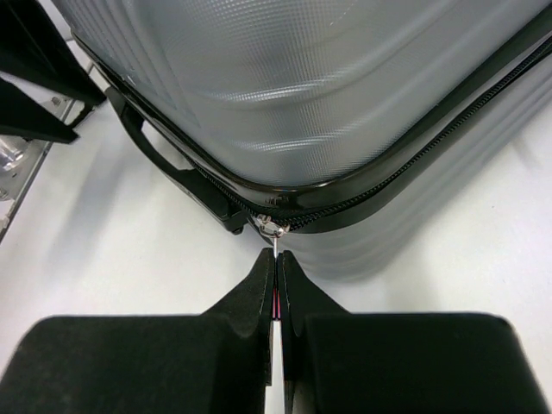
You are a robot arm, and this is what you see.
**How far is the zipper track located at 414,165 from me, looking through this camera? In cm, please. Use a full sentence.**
The distance between the lens and the zipper track located at 414,165 is 14.2 cm.

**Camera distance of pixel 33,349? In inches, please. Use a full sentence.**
The camera is separated from pixel 33,349 by 1.3 in.

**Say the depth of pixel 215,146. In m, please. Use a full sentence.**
From the viewpoint of this photo, pixel 215,146 is 0.139 m away.

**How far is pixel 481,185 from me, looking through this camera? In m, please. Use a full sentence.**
In camera coordinates, pixel 481,185 has a depth of 0.257 m.

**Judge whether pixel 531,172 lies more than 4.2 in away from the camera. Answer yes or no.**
yes

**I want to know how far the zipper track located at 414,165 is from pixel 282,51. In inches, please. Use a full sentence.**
In the real scene, the zipper track located at 414,165 and pixel 282,51 are separated by 3.2 in, point to point.

